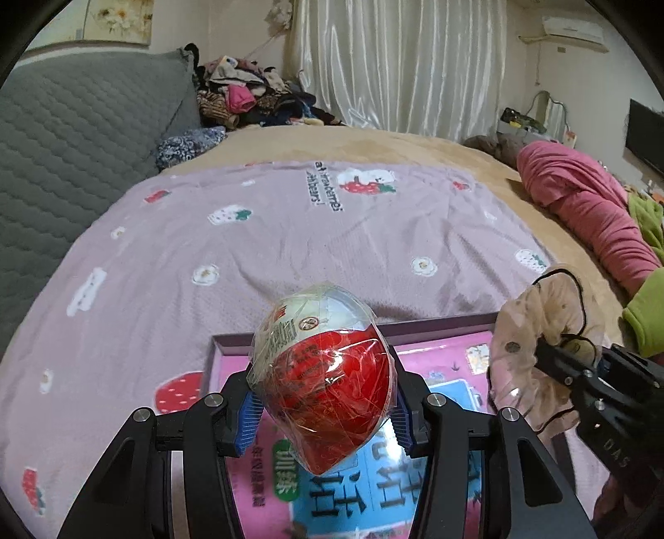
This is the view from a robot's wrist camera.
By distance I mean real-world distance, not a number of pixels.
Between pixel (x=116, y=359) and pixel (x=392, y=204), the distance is 483 mm.
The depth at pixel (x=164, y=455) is 56 mm.
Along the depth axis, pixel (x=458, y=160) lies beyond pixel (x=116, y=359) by 640 mm.
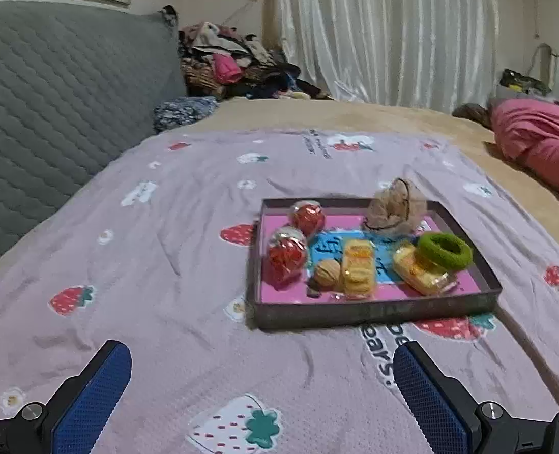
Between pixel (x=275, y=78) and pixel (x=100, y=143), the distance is 1348 mm.
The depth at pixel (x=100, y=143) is 811 mm.
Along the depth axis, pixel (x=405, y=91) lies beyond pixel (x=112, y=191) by 1883 mm.
